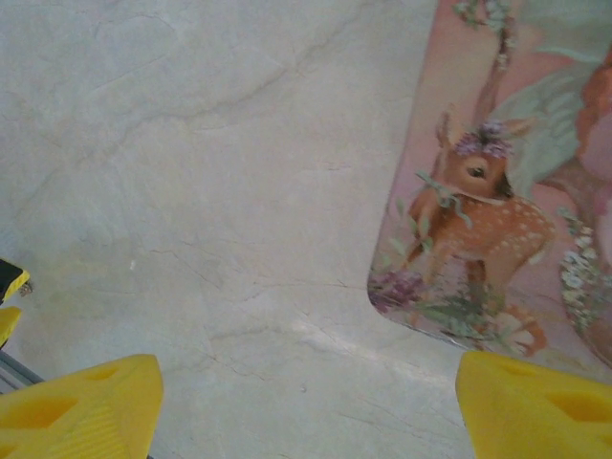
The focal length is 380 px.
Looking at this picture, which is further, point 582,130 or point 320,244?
point 320,244

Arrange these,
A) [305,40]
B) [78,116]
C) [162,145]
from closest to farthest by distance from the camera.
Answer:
[305,40], [162,145], [78,116]

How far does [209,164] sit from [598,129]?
24.9 centimetres

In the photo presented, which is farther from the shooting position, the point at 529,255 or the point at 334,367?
the point at 334,367

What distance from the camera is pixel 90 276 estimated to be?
1.318 feet

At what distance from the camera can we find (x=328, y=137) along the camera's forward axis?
25.0 cm

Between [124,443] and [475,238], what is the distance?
124 mm

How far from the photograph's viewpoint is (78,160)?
381 mm

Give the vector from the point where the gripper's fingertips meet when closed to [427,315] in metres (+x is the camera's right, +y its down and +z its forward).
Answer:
(0.049, -0.001, 0.057)

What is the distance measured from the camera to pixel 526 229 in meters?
0.13

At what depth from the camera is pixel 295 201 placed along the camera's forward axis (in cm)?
26.9

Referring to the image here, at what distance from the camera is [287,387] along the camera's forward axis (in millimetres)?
298

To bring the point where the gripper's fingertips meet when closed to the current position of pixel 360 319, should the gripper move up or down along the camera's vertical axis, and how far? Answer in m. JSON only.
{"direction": "down", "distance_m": 0.026}

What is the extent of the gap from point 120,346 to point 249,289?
0.627 ft

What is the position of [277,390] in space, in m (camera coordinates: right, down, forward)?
(-0.019, 0.129, 0.303)

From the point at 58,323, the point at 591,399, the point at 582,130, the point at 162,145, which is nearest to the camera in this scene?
the point at 591,399

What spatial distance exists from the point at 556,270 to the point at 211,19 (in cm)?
27.7

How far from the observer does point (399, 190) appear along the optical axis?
0.15 m

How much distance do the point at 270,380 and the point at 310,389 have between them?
37 mm

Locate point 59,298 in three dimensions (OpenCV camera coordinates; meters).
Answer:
(-0.284, 0.080, 0.438)

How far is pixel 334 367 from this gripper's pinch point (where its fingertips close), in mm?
194

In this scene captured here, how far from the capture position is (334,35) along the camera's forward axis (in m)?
0.24

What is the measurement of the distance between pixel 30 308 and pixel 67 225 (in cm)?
15.4

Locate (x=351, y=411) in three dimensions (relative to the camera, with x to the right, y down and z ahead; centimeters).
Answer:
(3.6, 13.2, 27.3)

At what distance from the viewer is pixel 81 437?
0.207 ft

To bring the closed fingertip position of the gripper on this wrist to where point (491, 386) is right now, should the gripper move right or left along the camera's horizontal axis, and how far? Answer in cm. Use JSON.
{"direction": "right", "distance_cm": 3.8}

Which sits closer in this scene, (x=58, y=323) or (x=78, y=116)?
(x=78, y=116)
